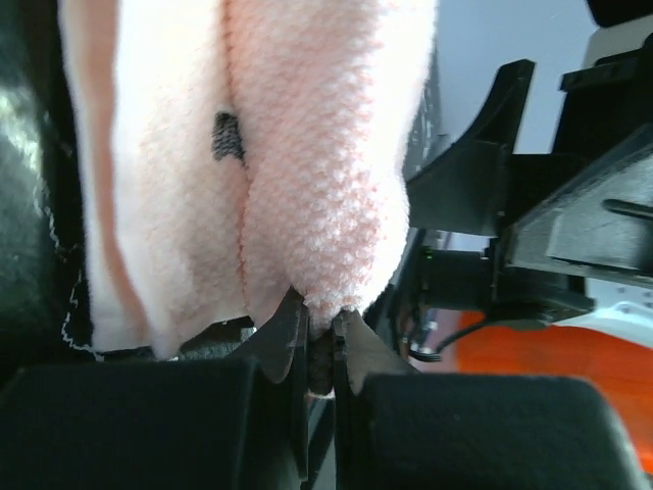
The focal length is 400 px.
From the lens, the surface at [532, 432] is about 30 millimeters away.
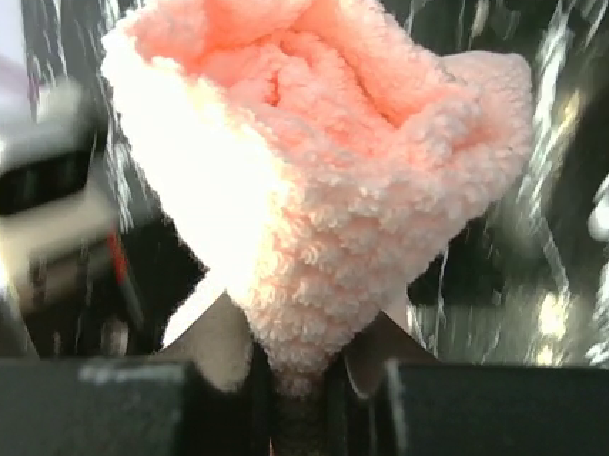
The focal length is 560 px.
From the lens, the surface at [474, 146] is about 93 millimeters away.
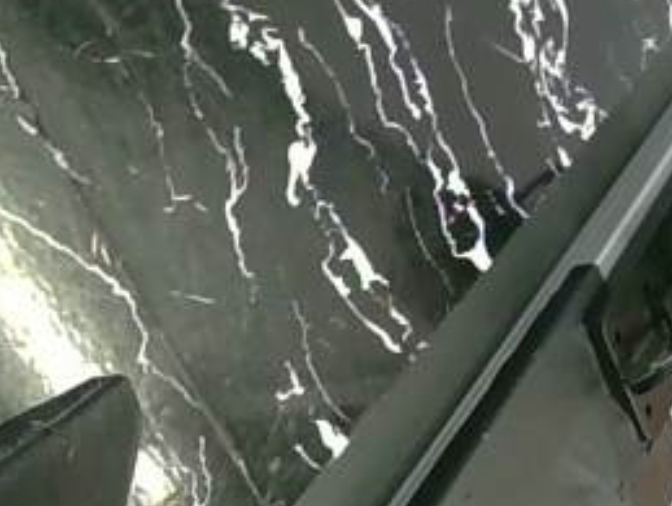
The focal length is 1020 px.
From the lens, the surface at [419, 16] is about 369 millimeters away.
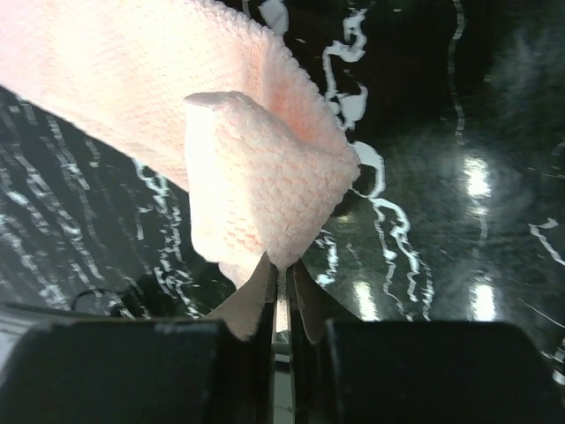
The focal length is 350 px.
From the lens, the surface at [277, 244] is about 136 millimeters away.
